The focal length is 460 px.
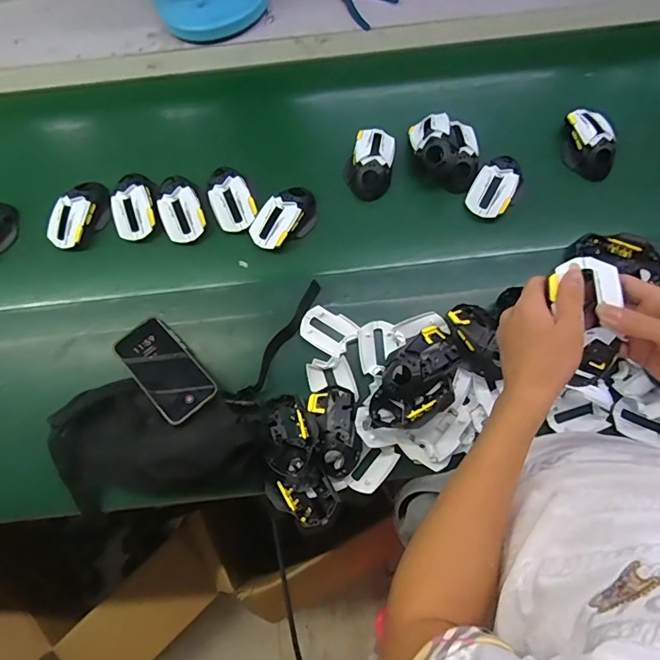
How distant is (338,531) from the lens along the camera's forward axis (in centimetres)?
99.8

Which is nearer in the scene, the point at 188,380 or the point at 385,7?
the point at 188,380

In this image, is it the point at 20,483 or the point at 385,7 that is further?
the point at 385,7

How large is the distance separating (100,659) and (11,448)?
715 millimetres

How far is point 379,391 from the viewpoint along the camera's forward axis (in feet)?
2.026

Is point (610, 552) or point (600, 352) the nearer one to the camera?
point (610, 552)

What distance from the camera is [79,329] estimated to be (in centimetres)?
67.0

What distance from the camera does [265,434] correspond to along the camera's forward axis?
63.3 cm

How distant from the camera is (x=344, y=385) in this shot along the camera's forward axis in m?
0.642

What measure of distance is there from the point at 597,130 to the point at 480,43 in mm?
268

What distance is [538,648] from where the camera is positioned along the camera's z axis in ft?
1.002

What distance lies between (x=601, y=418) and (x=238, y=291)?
535 millimetres

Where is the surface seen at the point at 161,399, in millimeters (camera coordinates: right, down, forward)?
(-224, 93, 616)

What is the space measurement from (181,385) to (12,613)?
834 millimetres

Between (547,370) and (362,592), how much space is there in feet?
3.475

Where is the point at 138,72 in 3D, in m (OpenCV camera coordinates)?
(-0.328, -0.441, 0.794)

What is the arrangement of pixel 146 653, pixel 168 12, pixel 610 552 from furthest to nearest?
1. pixel 146 653
2. pixel 168 12
3. pixel 610 552

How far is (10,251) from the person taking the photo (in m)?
0.712

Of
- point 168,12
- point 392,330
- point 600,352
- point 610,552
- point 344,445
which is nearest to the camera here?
point 610,552

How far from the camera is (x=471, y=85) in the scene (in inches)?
31.74

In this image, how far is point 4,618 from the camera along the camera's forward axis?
39.30 inches

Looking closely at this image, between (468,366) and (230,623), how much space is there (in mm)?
966

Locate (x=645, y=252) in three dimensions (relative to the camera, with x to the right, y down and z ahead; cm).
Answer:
(44.7, -11.0, 65.8)
